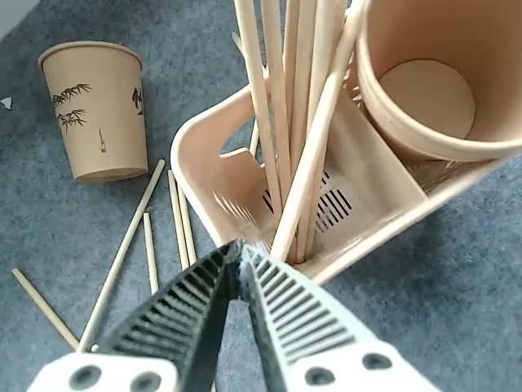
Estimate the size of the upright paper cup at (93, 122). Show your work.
True size ≈ 10.1 cm
Opposite edges: (89, 41), (97, 181)
Size in the image = √((97 - 89)² + (181 - 41)²) = 140 px
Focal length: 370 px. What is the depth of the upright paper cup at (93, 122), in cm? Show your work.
Distance from the camera = focal length × true size / size in the image = 370 × 10.1 / 140 = 26.7 cm
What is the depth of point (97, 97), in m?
0.261
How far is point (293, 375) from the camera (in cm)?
7.6
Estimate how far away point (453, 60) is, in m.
0.189
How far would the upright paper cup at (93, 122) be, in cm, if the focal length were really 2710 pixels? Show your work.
Distance from the camera = focal length × true size / size in the image = 2710 × 10.1 / 140 = 195.5 cm
